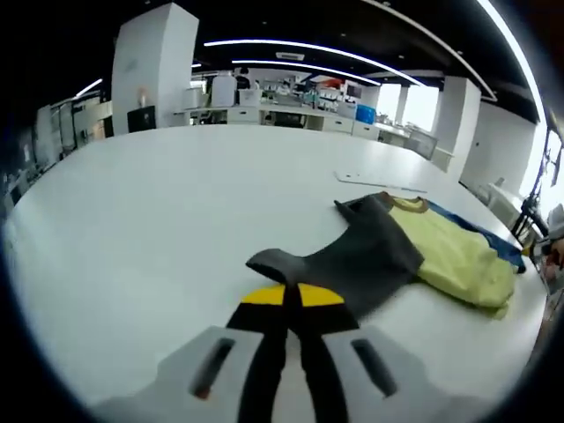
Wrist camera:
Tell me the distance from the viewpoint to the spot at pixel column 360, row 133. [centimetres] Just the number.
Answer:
220.7
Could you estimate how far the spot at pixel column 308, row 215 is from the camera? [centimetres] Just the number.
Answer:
28.3
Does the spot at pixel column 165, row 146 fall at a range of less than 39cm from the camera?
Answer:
no
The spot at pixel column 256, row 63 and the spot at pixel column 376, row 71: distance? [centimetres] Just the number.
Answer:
436.5
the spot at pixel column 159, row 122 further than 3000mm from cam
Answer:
no
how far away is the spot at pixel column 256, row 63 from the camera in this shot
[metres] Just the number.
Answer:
5.014
